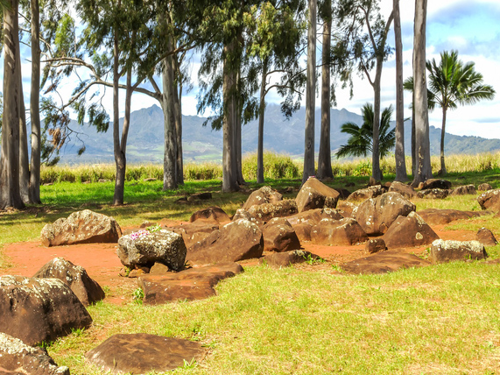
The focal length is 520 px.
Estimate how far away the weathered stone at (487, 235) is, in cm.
838.3
